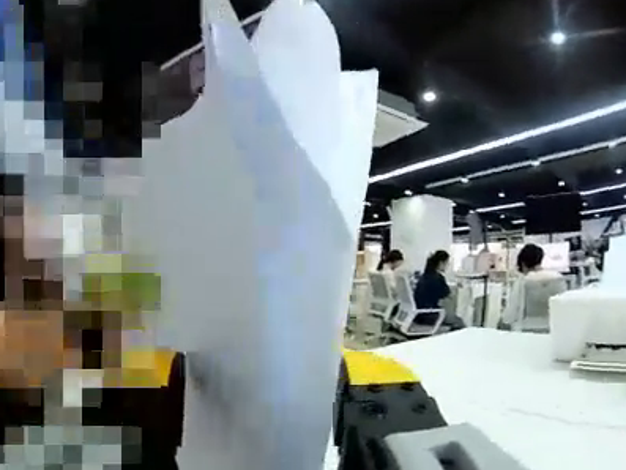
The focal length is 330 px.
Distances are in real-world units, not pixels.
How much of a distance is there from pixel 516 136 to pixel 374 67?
2.28 m

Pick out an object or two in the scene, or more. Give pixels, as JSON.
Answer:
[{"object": "table", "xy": [541, 404]}]

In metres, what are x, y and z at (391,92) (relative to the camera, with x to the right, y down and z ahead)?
(0.927, -1.552, 3.388)

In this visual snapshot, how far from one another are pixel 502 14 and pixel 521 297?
2238mm

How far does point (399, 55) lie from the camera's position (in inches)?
109.28

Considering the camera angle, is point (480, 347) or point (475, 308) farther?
point (475, 308)

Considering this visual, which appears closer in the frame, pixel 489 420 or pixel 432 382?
pixel 489 420

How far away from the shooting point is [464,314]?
3354mm

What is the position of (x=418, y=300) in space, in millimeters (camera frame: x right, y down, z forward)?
(1075, 663, 3189)

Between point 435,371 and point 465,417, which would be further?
point 435,371

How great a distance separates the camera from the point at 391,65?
115.38 inches

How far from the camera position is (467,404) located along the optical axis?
0.43 metres

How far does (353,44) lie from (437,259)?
7.582ft

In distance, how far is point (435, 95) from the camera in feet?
10.93

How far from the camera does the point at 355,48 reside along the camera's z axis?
2729 mm

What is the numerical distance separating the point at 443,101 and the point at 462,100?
0.776ft

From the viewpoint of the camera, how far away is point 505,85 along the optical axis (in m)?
2.92

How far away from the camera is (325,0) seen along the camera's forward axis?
214.8cm
